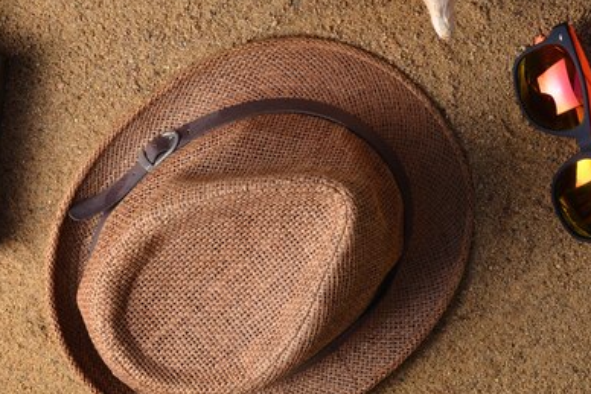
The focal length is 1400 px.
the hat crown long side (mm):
197
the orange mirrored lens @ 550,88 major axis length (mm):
53
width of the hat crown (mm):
138
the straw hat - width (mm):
264
